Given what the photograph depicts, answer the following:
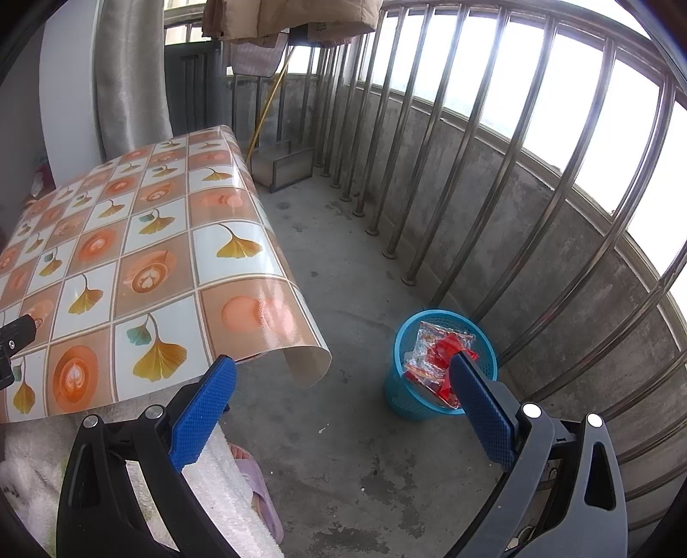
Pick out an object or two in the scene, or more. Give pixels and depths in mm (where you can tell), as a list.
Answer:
- blue mesh waste basket (404, 399)
- metal railing (500, 181): 509 mm
- metal dustpan (279, 167): 1197 mm

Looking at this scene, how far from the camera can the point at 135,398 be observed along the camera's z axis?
14.0 cm

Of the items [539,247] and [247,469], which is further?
[539,247]

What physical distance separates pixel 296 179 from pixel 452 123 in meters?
0.89

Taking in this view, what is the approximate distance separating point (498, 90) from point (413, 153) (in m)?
0.44

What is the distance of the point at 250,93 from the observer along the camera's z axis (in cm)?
121.3

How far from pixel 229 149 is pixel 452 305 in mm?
852

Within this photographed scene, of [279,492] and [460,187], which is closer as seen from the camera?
[279,492]

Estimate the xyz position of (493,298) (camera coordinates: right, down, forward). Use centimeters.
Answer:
(39.5, 3.9, 60.2)

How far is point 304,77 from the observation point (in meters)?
1.26

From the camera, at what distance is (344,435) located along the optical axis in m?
0.56

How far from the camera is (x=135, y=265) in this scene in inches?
8.81

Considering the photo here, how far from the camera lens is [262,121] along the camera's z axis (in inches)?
44.59

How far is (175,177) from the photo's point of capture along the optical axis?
14.29 inches

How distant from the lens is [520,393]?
660 mm

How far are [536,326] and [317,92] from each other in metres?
1.65

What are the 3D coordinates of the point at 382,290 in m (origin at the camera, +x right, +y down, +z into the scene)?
(0.144, 0.024, 0.906)

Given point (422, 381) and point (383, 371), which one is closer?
point (422, 381)
